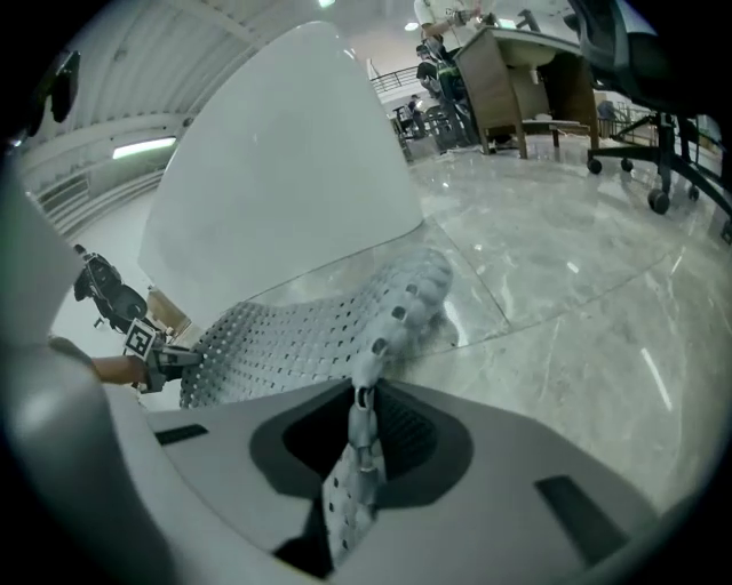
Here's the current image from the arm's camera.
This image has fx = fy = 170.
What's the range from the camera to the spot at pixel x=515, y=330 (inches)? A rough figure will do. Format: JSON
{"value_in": 6}

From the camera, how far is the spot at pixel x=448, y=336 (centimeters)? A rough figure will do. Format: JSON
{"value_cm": 20}

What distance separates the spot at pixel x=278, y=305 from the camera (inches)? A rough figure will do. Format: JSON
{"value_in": 18}

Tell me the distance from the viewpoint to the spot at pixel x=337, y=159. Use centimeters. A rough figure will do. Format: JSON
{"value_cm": 33}

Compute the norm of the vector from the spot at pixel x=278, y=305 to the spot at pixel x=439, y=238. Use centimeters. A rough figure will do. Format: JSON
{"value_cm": 46}

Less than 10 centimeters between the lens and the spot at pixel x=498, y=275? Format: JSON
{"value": false}

